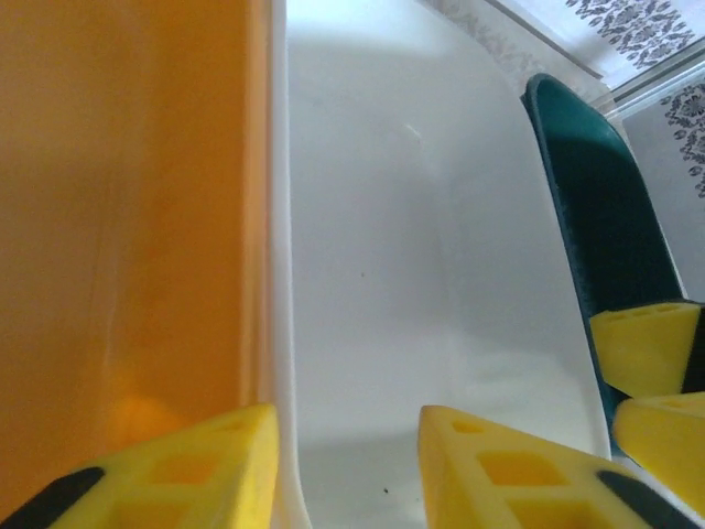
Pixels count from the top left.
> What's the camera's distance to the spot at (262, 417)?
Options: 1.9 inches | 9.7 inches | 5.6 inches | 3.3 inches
3.3 inches
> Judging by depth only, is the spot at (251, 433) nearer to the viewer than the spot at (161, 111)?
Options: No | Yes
Yes
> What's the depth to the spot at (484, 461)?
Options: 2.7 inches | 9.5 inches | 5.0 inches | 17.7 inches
2.7 inches
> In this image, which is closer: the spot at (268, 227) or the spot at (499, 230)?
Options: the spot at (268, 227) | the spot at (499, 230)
the spot at (268, 227)
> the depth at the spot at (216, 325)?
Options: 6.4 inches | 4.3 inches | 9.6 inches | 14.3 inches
4.3 inches
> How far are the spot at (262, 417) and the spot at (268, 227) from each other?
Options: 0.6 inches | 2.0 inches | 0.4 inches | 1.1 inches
2.0 inches
